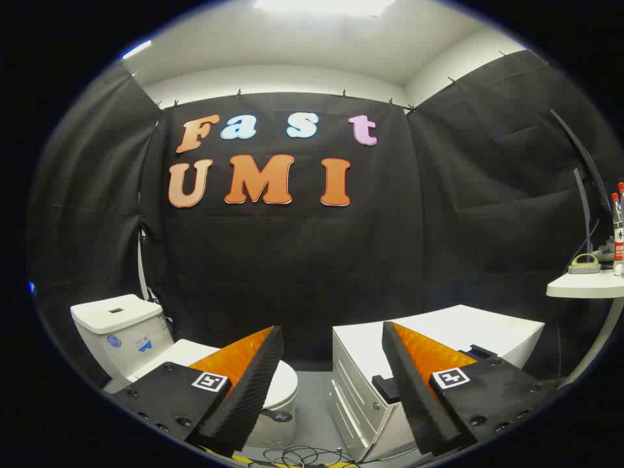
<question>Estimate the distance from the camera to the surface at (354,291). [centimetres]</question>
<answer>112.5 cm.</answer>
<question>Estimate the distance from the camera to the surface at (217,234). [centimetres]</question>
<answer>110.0 cm.</answer>
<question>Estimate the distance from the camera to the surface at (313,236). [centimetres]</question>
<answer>112.5 cm.</answer>
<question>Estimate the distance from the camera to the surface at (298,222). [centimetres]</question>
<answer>112.4 cm.</answer>
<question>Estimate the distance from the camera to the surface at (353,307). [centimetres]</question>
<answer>112.2 cm.</answer>
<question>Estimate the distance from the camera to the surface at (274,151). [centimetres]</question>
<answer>114.2 cm.</answer>
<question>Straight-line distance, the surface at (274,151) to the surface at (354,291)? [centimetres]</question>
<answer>102.5 cm.</answer>
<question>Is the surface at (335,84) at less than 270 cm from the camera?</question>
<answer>Yes.</answer>
